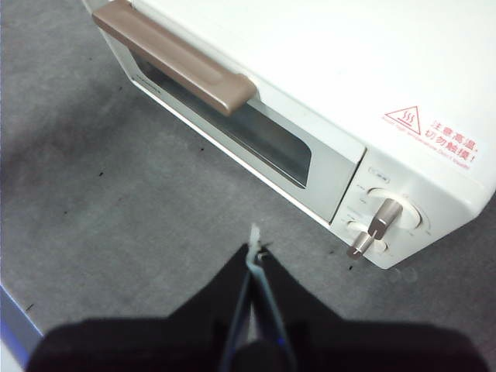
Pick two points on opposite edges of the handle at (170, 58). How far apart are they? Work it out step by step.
Physical size ≈ 2.5 cm
Opposite edges: (162, 71), (182, 40)
Size in pixels = √((182 − 162)² + (71 − 40)²) = 37 px
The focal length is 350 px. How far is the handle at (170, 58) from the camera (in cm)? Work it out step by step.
Distance = focal length × physical size ÷ size in pixels = 350 × 2.5 ÷ 37 = 23.6 cm
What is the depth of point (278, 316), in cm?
8.1
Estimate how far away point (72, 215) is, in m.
0.393
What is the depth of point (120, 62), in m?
0.394
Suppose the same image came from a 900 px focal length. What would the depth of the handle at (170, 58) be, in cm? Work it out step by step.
Distance = focal length × physical size ÷ size in pixels = 900 × 2.5 ÷ 37 = 60.8 cm
